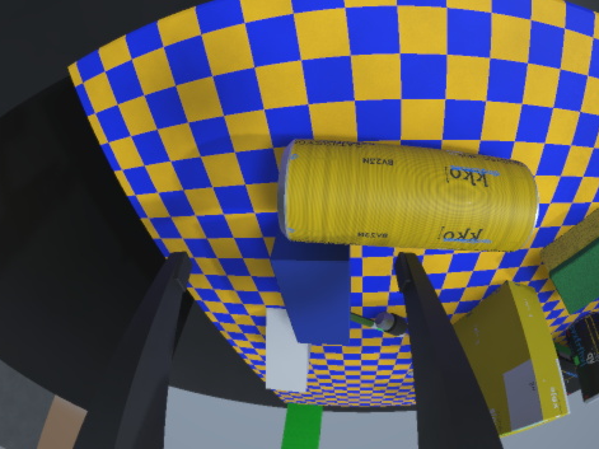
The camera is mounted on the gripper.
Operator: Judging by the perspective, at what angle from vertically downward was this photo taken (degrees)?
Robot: 44°
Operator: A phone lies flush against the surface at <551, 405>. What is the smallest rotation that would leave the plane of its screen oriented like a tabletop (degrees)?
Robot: 90°
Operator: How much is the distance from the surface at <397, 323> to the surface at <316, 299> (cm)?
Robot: 11.5 centimeters
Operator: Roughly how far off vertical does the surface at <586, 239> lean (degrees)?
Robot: 2°
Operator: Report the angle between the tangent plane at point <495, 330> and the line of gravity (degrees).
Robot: 0°
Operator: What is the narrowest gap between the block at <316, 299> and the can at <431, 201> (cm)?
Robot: 0.8 centimeters
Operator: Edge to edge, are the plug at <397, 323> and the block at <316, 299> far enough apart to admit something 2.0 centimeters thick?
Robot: yep
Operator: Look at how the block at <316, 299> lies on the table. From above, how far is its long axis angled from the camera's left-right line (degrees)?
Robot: 82°
